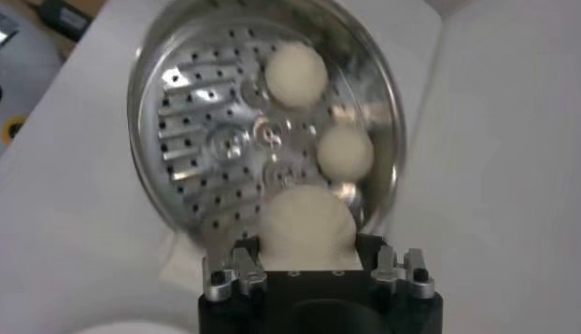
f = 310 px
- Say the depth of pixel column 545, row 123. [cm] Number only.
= 45.4
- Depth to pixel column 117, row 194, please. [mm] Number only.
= 425
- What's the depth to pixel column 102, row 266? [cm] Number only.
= 40.7
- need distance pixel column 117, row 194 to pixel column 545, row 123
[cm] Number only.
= 63.3
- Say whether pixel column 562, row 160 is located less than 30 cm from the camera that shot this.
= No.
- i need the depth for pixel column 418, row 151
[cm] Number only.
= 64.9
